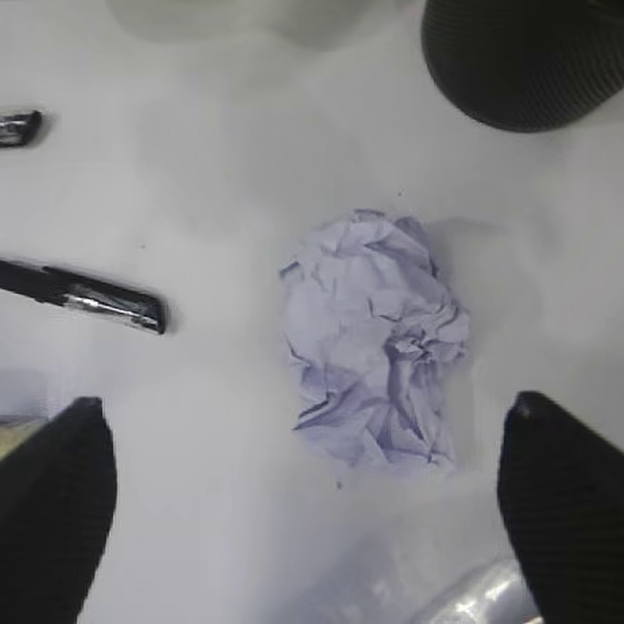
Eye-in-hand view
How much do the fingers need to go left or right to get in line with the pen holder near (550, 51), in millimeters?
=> Looks like 70mm to the right.
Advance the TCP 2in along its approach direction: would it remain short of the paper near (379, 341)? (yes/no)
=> yes
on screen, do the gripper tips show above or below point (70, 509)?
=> In the picture, the gripper tips are above point (70, 509).
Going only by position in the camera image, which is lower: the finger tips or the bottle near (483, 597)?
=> The bottle near (483, 597) is lower in the camera image.
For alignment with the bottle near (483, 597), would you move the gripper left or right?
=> Hmm, right.
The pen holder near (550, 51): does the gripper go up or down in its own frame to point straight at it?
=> It's up in the gripper's frame.
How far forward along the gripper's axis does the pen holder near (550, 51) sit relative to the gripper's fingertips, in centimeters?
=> 9.0cm along the approach axis.
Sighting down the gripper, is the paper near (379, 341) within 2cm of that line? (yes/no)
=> no
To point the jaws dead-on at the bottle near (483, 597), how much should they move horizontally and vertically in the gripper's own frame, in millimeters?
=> Shift 66mm to the right and 134mm down.
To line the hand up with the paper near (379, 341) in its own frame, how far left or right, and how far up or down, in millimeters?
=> You'd move 25mm to the right and 31mm down.
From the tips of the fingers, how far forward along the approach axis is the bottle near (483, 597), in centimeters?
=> That'd be 7.0cm.
